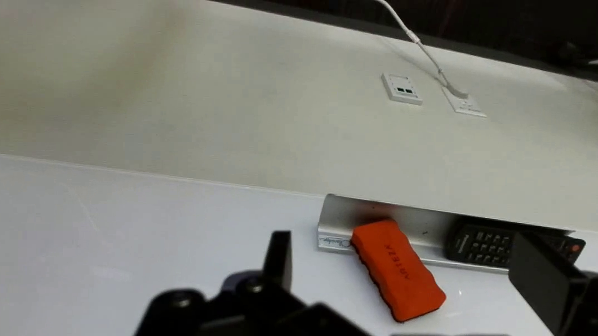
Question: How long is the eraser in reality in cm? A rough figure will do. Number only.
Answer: 11

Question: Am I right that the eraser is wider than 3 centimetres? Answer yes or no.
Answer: yes

